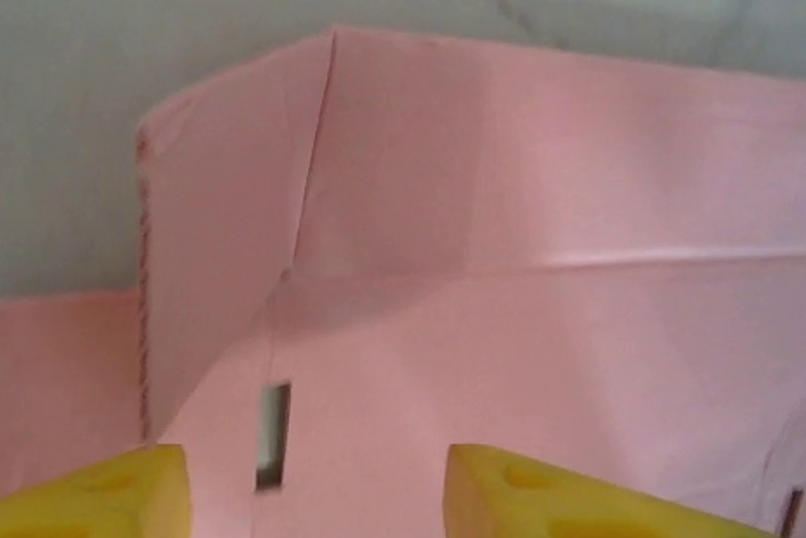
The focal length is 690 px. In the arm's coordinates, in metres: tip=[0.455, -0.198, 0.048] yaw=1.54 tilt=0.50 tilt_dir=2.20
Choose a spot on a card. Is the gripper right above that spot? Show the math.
Card: pixel (547, 326)
Going straight down, the gripper lands at: (261, 416)
Error right in the picture ≈ 0.059 m
Error up in the picture ≈ 0.008 m
Picture right, in the arm's axes = (cos(yaw), sin(yaw)) = (cos(1.54), sin(1.54)) = (0.031, 1.000)
Picture up, in the arm's axes = (-sin(yaw), cos(yaw)) = (-1.000, 0.031)
Move = error right · picture right + error up · picture up = 0.059 · (0.031, 1.000) + 0.008 · (-1.000, 0.031) = (-0.006, 0.059) m
Goal = tip + move = (0.455, -0.198) + (-0.006, 0.059) = (0.449, -0.139) m
Distance to move = √((-0.006)² + 0.059²) = 0.059 m
Lined up (within 0.02 m)? 0.059 ≥ 0.02, so no
